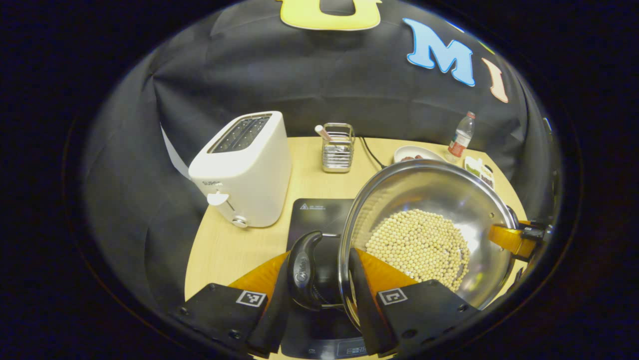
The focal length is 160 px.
- Tell me the distance from the viewpoint to the spot at pixel (349, 272).
- around 105 mm
- Give me the range from the camera to the spot at pixel (397, 237).
- around 186 mm
- distance from camera to the spot at pixel (443, 119)?
- around 453 mm
- Please give distance of the spot at pixel (366, 124) from the spot at pixel (443, 119).
- around 349 mm
- Give me the range from the camera to the spot at pixel (366, 124).
- around 514 mm
- Estimate the true distance between the spot at pixel (213, 264) and the spot at pixel (397, 237).
- around 329 mm
